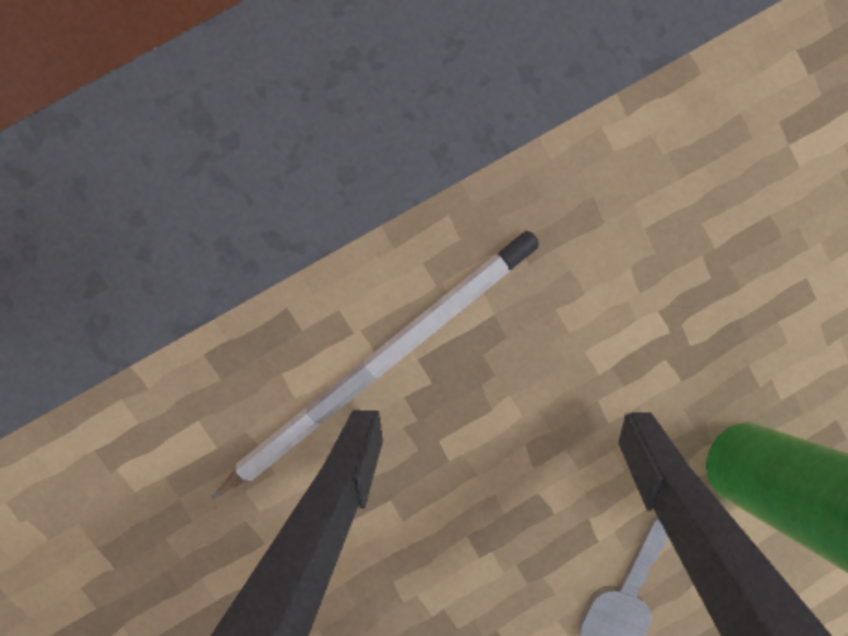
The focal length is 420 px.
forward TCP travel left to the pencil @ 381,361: 1.2 cm
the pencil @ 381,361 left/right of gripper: left
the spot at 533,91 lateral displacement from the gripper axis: right: 1.1 cm
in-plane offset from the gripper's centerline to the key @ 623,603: right: 4.8 cm, down: 7.2 cm
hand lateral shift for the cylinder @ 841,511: right: 8.6 cm
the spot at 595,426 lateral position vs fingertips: right: 3.6 cm
